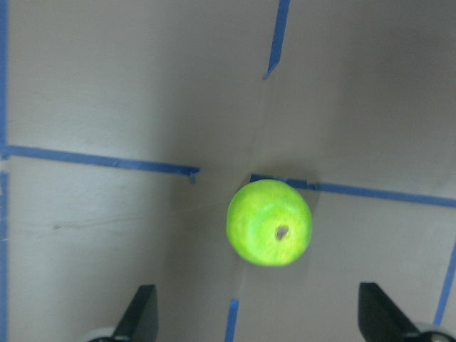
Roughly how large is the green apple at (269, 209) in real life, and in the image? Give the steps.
Physical size: about 7.6 cm
Edges: (269, 179), (269, 266)
Size in pixels = 266 - 179 = 87 px
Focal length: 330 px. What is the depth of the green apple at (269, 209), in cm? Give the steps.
Distance from the camera = focal length * physical size / size in pixels = 330 * 7.6 / 87 = 28.8 cm
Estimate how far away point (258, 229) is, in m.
0.278
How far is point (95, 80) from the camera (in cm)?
30.3
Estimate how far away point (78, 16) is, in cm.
29.1
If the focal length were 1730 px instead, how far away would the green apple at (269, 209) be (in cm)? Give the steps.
Distance from the camera = focal length * physical size / size in pixels = 1730 * 7.6 / 87 = 151.1 cm
